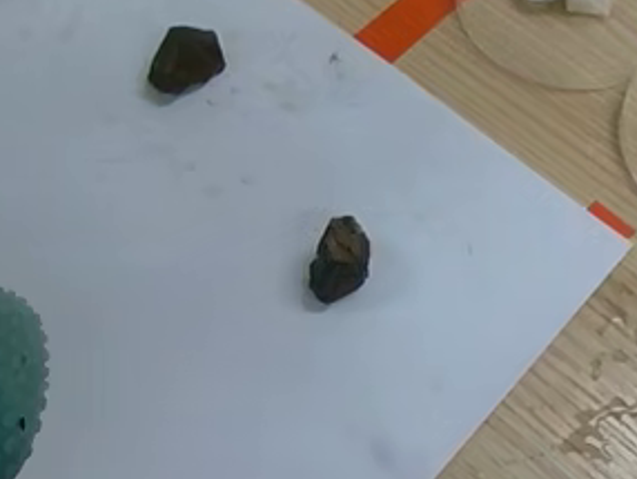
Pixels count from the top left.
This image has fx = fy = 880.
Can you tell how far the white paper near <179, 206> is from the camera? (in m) The white paper near <179, 206> has a depth from the camera of 0.321m.
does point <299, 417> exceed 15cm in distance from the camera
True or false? True.
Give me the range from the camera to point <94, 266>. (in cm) Along the camera's viewing axis, point <94, 266> is 31.0cm out.
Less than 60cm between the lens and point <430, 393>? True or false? True.
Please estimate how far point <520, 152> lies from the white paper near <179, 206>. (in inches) A string stretched from point <520, 152> to the white paper near <179, 206> would measure 5.0in.
